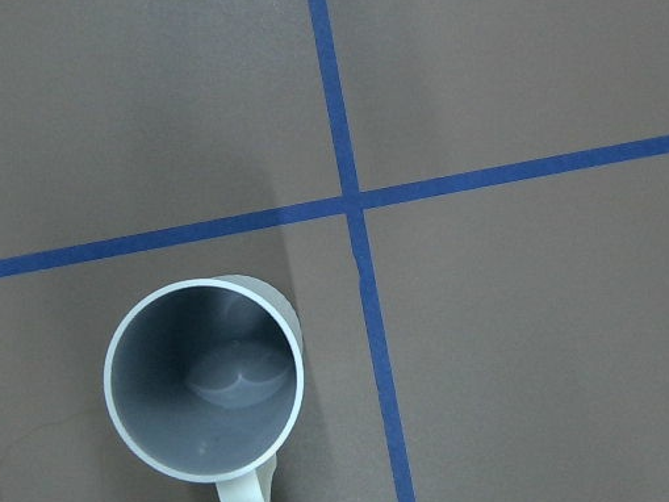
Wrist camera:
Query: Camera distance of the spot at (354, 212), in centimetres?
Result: 35.2 centimetres.
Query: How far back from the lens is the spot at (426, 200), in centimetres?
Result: 35.4 centimetres.
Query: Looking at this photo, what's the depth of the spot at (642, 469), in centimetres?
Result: 36.3 centimetres.
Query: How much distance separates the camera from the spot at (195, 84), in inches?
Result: 13.7 inches.
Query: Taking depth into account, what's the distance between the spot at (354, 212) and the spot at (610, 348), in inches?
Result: 6.7 inches.
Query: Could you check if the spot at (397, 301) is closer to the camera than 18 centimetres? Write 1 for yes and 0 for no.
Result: 0
